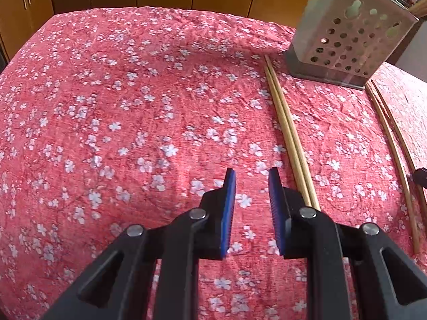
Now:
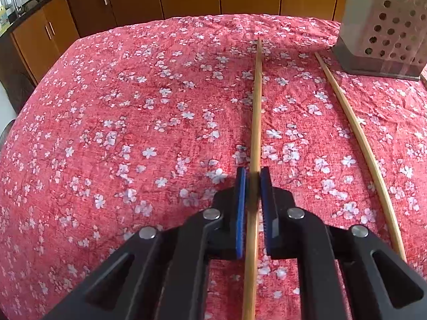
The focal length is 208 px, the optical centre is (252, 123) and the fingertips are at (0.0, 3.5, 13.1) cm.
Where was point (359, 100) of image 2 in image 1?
[298, 100]
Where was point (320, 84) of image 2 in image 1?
[265, 83]
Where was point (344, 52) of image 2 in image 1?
[293, 58]
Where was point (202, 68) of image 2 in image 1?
[165, 58]
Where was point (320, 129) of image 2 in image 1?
[257, 120]
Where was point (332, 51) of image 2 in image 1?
[283, 55]
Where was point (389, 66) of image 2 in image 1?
[333, 74]
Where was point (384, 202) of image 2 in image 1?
[307, 185]
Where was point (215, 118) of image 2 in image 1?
[171, 103]
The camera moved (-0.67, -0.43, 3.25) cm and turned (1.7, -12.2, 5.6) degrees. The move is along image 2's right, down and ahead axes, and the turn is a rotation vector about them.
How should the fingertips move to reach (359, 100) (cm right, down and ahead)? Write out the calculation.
Match in image 1: (298, 100)
Lens distortion: too large to triangulate
Depth by eye ≈ 17.8 cm
Right of the camera ≈ 10.2 cm
Down from the camera ≈ -2.3 cm
From the fingertips = (right, down, depth) - fingertips = (10.2, -2.3, 17.8) - (0.0, 3.5, 13.1) = (10.2, -5.8, 4.7) cm
Would closing now pinch that exact spot? no
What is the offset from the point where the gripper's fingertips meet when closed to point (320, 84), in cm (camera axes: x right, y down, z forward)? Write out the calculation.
Match in image 1: (265, 83)
Lens distortion: too large to triangulate
Depth by eye ≈ 18.9 cm
Right of the camera ≈ 6.5 cm
Down from the camera ≈ -3.7 cm
From the fingertips = (right, down, depth) - fingertips = (6.5, -3.7, 18.9) - (0.0, 3.5, 13.1) = (6.5, -7.2, 5.8) cm
Would closing now pinch that exact spot? no
